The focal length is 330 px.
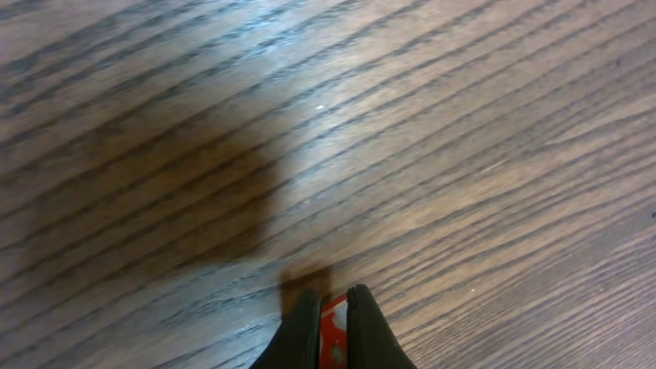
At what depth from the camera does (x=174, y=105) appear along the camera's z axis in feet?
0.300

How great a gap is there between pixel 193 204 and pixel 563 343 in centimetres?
18.5

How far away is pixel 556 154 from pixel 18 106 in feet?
0.585

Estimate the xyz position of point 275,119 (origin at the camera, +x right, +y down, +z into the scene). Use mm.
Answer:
(-16, -20, 100)

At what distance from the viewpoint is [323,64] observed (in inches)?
3.97

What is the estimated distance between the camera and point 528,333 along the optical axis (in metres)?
0.155

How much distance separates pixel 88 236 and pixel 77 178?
0.016 metres

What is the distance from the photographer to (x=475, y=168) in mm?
125

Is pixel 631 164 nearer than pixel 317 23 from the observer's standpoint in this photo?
No

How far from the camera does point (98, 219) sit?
92 mm

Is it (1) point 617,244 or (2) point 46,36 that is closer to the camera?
(2) point 46,36

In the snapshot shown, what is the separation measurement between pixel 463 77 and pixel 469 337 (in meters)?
0.109

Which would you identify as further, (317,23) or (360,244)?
(360,244)

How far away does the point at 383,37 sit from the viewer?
0.104 meters

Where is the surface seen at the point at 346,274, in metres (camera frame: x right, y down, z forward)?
(0.006, 0.032, 0.119)

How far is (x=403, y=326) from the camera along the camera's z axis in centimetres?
13.2

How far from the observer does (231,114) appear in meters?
0.096

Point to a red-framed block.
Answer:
(333, 318)
